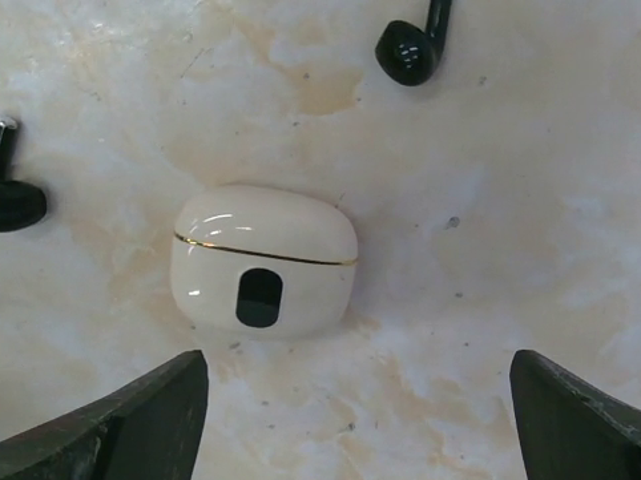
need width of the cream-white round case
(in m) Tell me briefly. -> The cream-white round case has a width of 0.05 m.
